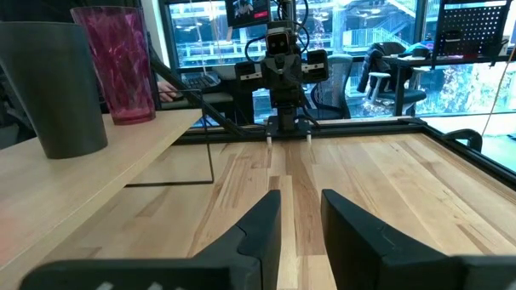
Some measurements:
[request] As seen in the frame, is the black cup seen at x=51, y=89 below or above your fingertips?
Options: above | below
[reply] above
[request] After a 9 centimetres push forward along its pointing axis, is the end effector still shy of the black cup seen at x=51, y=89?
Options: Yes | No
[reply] Yes
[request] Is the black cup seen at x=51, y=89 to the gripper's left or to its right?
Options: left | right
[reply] left
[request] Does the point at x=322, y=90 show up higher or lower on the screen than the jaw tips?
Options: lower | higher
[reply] higher
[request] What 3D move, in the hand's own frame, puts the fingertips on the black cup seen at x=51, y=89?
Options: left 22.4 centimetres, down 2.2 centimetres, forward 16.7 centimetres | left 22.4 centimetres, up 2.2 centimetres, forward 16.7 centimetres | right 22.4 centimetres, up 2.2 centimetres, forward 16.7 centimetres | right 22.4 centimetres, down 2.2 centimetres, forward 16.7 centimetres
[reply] left 22.4 centimetres, up 2.2 centimetres, forward 16.7 centimetres
